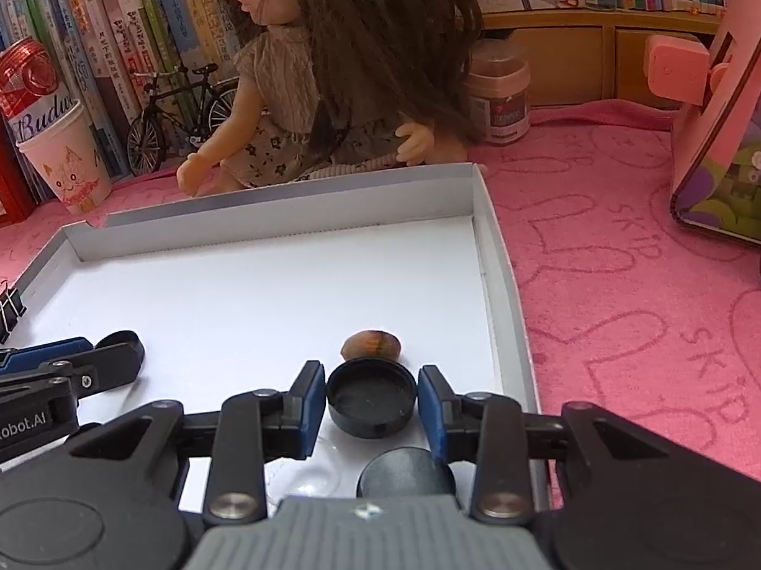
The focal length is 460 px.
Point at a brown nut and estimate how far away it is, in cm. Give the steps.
Position in the image: (371, 345)
Edge pixels: (343, 344), (401, 345)
Apparent size = sqrt((401 - 343)**2 + (345 - 344)**2) = 58 px
True size ~ 2.4 cm
Depth = focal length * true size / apparent size = 460 * 2.4 / 58 = 19.0 cm
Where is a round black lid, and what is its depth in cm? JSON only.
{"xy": [373, 402], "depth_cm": 16.9}
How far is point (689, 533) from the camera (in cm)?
4.2
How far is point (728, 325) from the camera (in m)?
0.166
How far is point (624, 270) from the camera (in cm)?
20.8
